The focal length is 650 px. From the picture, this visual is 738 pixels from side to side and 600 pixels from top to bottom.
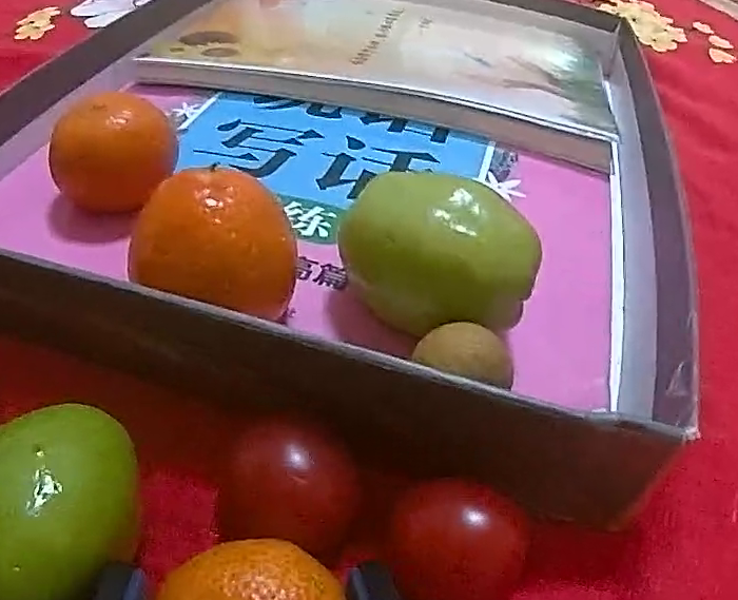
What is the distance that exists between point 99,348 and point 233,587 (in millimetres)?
78

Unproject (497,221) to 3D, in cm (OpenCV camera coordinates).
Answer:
(2.9, -1.8, 14.6)

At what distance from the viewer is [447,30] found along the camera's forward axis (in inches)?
12.65

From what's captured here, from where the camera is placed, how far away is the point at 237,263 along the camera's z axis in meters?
0.137

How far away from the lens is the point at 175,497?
0.132 m

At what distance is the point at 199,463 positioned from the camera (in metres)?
0.138

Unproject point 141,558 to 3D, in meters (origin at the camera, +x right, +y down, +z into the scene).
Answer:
(-0.047, 0.053, 0.121)

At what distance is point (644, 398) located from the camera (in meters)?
0.144

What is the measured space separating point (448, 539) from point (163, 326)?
73 mm

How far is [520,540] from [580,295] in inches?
3.54

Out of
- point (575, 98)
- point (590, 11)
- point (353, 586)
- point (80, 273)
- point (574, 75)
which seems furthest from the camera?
point (590, 11)

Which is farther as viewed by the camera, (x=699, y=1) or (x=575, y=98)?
(x=699, y=1)

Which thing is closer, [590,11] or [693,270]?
[693,270]

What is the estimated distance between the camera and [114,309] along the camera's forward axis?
0.134 m

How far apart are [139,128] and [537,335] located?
128mm

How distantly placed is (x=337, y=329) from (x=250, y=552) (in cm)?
7.2

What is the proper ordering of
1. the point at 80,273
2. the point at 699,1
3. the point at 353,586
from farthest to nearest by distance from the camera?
the point at 699,1 > the point at 80,273 > the point at 353,586

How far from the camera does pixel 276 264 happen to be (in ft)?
0.475

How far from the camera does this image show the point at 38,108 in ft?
0.727

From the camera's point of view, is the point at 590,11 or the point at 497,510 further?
the point at 590,11

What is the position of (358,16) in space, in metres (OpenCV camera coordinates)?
(0.000, -0.153, 0.327)

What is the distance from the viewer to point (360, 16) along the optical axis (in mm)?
327

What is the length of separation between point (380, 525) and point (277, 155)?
5.55 inches
